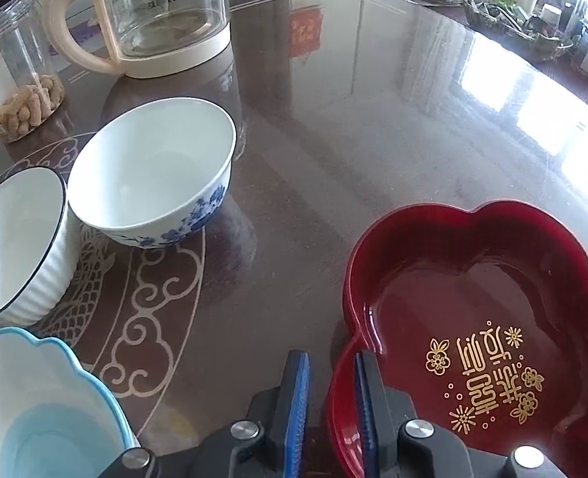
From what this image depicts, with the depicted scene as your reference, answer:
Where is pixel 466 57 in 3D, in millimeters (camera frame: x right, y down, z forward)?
(213, -240, 379)

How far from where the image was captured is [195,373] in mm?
185

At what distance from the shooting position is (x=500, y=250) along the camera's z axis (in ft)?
0.606

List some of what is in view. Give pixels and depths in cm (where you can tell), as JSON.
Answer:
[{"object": "brown table", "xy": [412, 115], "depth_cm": 30.4}, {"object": "scalloped blue-and-white bowl", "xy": [18, 457]}, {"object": "glass kettle", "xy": [163, 22]}, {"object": "blue-patterned white bowl", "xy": [151, 173], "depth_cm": 23.5}, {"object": "ribbed white bowl", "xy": [12, 254]}]

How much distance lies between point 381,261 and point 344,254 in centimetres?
5.0

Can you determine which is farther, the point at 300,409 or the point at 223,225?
the point at 223,225

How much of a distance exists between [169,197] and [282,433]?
0.628 ft

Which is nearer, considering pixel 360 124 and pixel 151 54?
pixel 360 124

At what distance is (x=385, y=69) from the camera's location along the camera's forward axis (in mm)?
349

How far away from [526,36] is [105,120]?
67.7 cm

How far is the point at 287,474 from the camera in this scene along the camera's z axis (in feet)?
0.205

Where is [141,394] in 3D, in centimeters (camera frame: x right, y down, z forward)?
(-9.0, 8.6, 17.8)

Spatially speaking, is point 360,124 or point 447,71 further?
point 447,71

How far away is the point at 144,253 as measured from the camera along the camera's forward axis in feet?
0.753

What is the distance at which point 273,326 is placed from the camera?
199 millimetres

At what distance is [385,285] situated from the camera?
183 millimetres

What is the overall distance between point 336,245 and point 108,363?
163mm

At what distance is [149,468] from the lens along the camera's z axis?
0.060 metres
